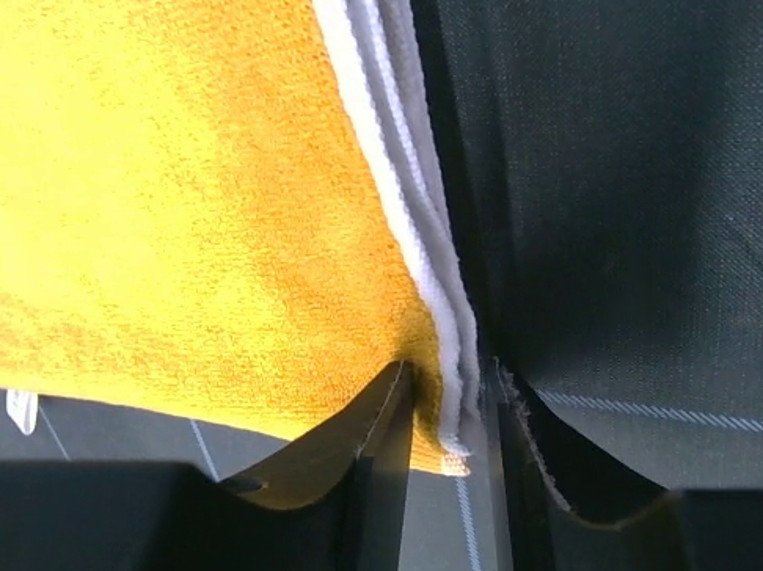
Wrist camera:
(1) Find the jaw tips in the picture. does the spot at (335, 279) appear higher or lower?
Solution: In the picture, the spot at (335, 279) appears higher than the jaw tips.
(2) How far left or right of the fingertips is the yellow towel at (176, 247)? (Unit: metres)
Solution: Close to 0.069 m to the left.
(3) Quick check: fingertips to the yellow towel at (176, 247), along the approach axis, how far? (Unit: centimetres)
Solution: It's 2.8 cm.
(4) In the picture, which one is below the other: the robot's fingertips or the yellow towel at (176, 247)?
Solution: In the picture, the robot's fingertips are below the yellow towel at (176, 247).
